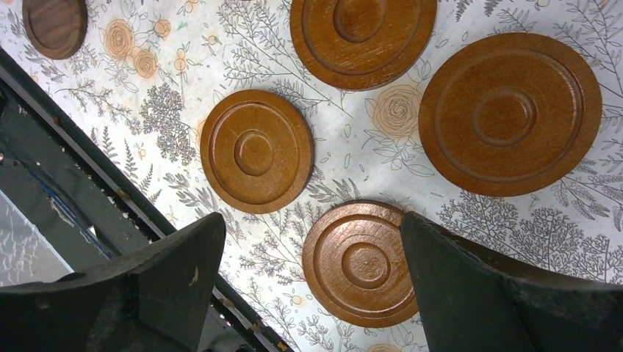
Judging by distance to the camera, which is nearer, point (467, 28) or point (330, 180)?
point (467, 28)

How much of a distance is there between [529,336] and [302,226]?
23.2cm

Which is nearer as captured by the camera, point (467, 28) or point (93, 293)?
point (93, 293)

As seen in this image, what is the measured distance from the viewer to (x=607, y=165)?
0.682 ft

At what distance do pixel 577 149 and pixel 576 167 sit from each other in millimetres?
18

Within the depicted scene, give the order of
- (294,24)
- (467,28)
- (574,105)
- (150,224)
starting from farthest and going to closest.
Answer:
(150,224) > (294,24) > (467,28) > (574,105)

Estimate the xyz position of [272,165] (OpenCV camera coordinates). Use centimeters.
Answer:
(-3.7, -1.2, 27.9)

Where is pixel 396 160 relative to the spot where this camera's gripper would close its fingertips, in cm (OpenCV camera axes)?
(6.5, -3.4, 10.2)

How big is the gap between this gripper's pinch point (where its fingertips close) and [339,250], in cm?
13.0

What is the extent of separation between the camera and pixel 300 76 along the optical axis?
266 mm

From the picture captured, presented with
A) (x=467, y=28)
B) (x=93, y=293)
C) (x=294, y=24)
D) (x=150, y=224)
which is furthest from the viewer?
(x=150, y=224)

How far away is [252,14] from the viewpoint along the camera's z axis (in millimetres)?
271

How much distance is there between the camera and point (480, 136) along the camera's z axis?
223 mm

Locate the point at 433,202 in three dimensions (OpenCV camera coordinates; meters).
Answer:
(0.092, 0.018, 0.247)

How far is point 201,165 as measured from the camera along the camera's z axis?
0.311 meters

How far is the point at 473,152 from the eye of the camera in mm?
224

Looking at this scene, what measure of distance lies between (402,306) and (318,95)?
186mm

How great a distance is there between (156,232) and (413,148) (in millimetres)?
281

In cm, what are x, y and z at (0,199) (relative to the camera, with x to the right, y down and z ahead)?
(-41.5, 2.6, 41.6)

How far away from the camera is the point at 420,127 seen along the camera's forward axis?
0.755 ft

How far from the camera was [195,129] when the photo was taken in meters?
0.307

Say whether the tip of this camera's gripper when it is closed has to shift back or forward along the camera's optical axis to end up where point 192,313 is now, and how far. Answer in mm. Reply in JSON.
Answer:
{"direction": "back", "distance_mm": 40}

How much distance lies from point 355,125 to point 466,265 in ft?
0.606

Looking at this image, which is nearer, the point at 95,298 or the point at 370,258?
the point at 95,298

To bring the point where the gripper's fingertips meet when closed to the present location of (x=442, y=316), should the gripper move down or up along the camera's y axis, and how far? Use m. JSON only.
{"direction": "down", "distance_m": 0.026}

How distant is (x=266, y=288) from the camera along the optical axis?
0.309 meters

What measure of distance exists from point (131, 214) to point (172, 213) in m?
0.059
